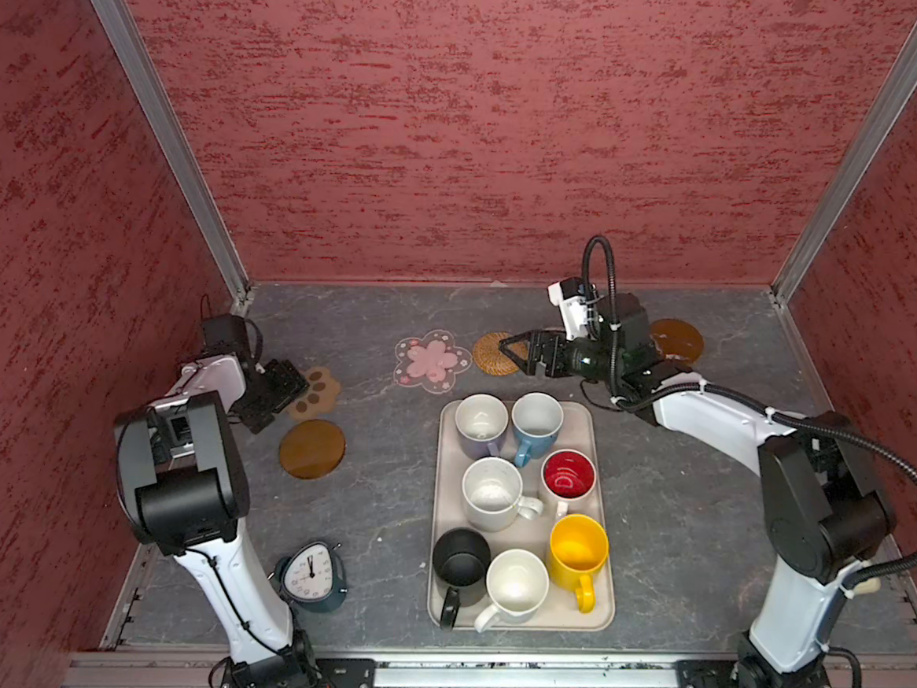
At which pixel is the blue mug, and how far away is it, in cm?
(538, 418), 95.7 cm
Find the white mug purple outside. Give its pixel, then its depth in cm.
(481, 419), 98.9 cm
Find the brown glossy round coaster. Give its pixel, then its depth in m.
(676, 339), 1.136 m
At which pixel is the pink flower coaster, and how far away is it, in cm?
(432, 361), 111.3 cm
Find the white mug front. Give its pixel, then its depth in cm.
(517, 581), 84.1 cm
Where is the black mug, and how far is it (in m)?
(462, 554), 0.863 m
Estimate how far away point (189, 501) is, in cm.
52.4
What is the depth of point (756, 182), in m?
1.063
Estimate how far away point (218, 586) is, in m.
0.577
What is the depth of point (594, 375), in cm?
80.2
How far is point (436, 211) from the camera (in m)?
1.122
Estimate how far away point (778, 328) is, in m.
1.192
